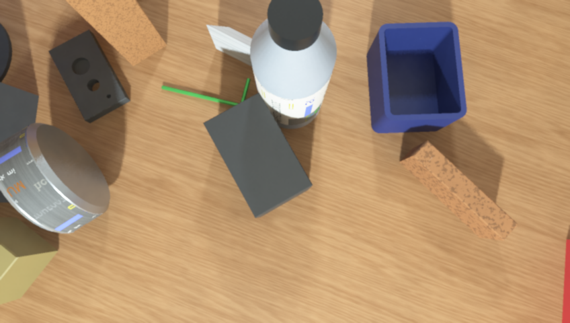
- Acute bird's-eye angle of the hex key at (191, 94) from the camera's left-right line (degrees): 14
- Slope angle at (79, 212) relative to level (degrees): 67
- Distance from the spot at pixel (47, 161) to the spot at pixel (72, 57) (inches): 5.2
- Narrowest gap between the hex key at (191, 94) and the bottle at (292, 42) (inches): 0.5
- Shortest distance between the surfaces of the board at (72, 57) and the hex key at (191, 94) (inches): 1.2
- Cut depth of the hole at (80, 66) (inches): 0.2
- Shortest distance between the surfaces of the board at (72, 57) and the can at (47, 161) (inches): 0.9
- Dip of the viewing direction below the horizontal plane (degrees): 82
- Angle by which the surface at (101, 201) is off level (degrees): 90
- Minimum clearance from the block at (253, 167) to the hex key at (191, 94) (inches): 0.5
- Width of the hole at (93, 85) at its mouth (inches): 0.5
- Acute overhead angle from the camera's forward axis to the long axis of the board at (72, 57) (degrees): 30
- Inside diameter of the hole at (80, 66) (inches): 0.7
